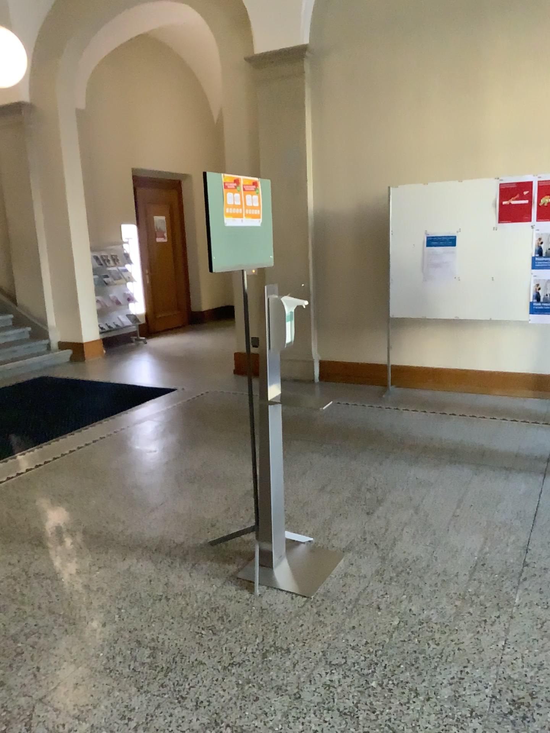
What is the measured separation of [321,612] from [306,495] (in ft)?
3.69

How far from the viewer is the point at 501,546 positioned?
9.78 feet

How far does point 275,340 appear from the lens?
264cm

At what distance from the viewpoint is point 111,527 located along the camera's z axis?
336cm

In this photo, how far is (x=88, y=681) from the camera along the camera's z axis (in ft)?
7.18

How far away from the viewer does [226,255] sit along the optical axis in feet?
8.93

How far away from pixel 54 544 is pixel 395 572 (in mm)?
1743

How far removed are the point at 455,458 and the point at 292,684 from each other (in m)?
2.38

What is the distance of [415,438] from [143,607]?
8.47 ft

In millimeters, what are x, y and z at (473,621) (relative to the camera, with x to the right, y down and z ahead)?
(795, 1051, 2445)

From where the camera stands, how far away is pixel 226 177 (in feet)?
8.73

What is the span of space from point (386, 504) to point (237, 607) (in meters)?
1.23

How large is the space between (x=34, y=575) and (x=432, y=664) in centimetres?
184

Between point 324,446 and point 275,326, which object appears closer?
point 275,326

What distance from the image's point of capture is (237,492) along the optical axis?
3.76m

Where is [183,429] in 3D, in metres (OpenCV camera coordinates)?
(-0.74, 0.58, 4.97)

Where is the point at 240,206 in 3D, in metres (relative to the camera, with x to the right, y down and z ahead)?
(-0.15, -0.67, 2.69)

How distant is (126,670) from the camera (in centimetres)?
224

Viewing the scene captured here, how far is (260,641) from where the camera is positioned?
2.37 metres
